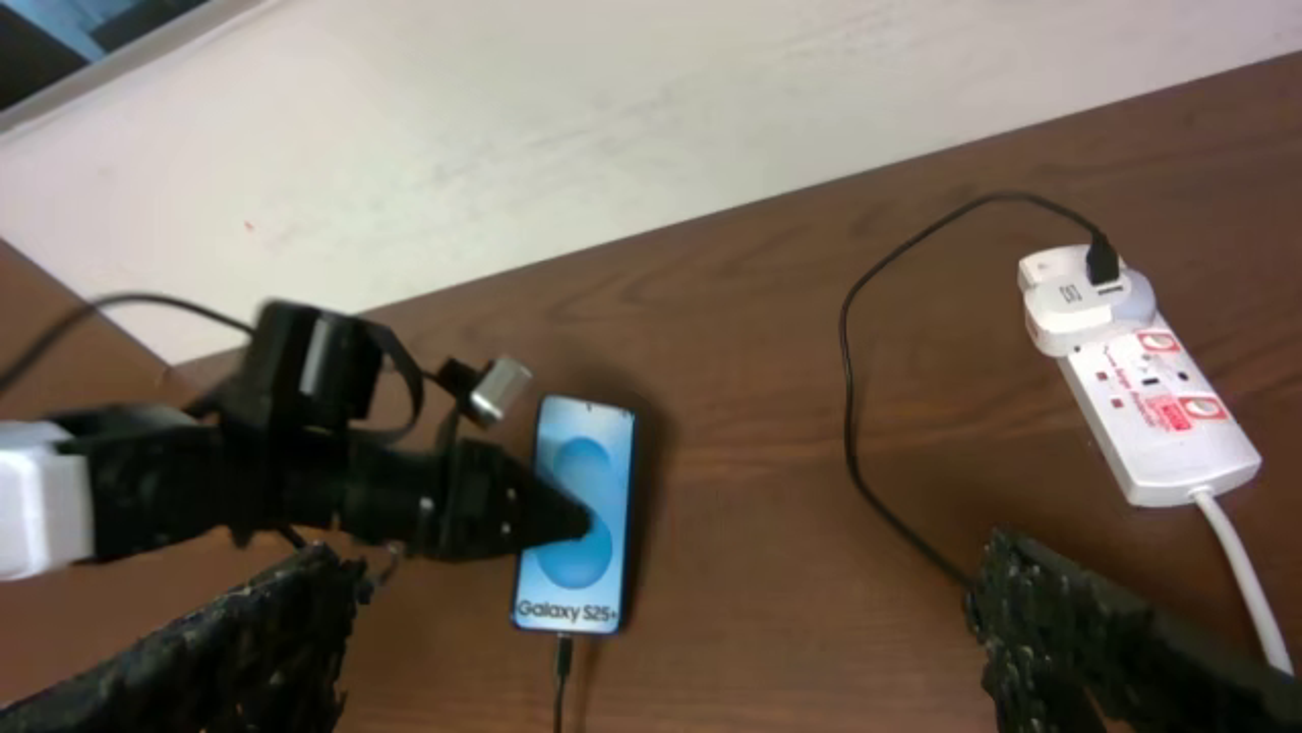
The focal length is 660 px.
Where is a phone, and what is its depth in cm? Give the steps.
Location: (572, 571)
Endpoints: (564, 631), (593, 403)
Size in the image = √((593 − 564)² + (631 − 403)²) = 230 px
Real size ≈ 15.6 cm
Distance = focal length × real size / size in the image = 660 × 15.6 / 230 = 44.8 cm
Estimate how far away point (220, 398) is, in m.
0.352
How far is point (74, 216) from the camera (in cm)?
80.0
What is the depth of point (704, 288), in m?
0.658
